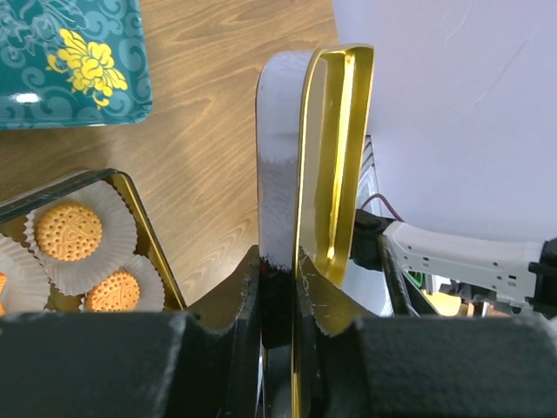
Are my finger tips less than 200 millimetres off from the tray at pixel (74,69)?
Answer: No.
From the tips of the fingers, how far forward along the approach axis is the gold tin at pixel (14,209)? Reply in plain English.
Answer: 63 millimetres from the fingertips.
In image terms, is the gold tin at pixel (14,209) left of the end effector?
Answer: Yes.
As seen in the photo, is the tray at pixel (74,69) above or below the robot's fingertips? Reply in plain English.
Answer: The tray at pixel (74,69) appears above the robot's fingertips in the photo.
